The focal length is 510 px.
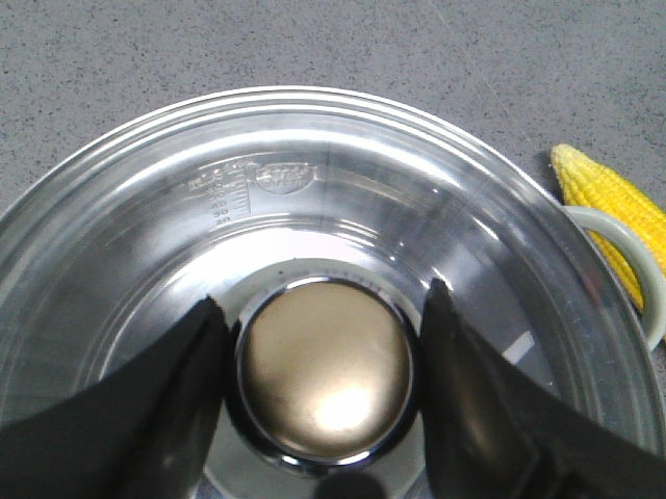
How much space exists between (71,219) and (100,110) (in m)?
0.200

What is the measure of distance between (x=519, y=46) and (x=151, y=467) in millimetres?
434

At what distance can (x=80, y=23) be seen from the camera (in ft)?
1.253

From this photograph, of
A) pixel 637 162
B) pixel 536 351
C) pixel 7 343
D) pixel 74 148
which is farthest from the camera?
pixel 637 162

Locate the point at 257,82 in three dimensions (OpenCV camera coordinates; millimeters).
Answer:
(-57, -107, 380)

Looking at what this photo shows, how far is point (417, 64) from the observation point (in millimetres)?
404

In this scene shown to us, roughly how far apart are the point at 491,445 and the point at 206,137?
0.516 feet

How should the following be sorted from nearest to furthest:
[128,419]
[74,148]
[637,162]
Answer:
[128,419] < [74,148] < [637,162]

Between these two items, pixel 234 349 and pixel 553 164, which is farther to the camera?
pixel 553 164

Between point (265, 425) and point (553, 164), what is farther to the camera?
point (553, 164)

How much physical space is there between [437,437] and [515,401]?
0.091 feet

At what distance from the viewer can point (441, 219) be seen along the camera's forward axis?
0.728 ft

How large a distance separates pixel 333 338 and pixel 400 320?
0.051ft

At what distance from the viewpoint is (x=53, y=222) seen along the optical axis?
0.586ft

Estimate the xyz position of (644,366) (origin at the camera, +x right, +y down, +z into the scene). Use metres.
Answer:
(0.109, 0.049, 0.180)

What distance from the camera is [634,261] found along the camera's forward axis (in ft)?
0.703

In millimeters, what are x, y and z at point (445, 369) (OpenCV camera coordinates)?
(22, 28, 101)

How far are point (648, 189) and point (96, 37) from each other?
0.422m

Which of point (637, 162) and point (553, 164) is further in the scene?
point (637, 162)

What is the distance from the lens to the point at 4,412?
16.3cm

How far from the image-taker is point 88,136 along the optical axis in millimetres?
345

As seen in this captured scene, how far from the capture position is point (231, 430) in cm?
11.0

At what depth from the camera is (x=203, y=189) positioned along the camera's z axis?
210mm
